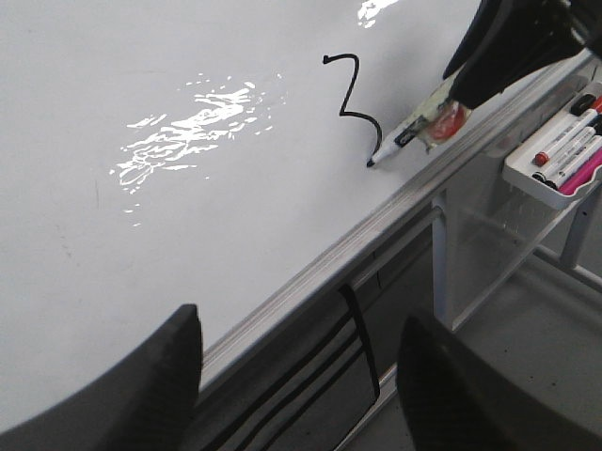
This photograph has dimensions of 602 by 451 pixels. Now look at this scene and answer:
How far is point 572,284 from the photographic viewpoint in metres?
1.164

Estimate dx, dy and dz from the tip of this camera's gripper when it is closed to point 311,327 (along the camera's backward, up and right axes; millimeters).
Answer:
(-318, -80, 10)

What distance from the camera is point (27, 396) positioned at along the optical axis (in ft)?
0.876

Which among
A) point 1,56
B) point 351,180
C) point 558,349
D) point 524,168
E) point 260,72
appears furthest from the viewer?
point 558,349

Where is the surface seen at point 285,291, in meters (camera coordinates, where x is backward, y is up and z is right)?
(-0.331, -0.061, -0.012)

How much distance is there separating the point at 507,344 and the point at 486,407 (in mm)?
1158

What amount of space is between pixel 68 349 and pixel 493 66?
0.989 feet

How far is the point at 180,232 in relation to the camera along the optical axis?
0.300m

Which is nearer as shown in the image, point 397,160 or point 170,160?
point 170,160

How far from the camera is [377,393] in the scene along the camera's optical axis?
2.058 feet

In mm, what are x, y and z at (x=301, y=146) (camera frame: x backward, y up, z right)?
(-333, 44, 0)

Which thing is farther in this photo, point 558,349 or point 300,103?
point 558,349

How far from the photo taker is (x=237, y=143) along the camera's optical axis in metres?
0.314

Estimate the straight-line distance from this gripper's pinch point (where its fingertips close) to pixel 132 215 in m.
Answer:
0.202

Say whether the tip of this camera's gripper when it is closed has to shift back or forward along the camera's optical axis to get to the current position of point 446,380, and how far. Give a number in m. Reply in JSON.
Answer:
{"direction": "back", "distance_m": 0.032}

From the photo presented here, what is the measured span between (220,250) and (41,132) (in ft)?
0.414

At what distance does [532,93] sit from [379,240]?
199mm

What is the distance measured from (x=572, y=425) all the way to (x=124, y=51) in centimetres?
28.9

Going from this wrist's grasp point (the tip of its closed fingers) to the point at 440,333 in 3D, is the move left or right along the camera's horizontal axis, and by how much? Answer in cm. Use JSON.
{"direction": "right", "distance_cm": 2.9}

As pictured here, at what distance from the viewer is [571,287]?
1159mm

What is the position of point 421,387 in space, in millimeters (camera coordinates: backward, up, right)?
(-96, -37, 25)

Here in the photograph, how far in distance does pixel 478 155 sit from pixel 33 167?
1.094ft

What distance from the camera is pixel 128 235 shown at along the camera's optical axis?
28.7 centimetres

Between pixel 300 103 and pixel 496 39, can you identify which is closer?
pixel 496 39

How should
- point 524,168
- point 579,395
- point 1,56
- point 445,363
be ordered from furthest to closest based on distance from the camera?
point 579,395 > point 524,168 > point 1,56 > point 445,363

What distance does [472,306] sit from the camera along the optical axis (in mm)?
733

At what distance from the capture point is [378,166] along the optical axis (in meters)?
0.361
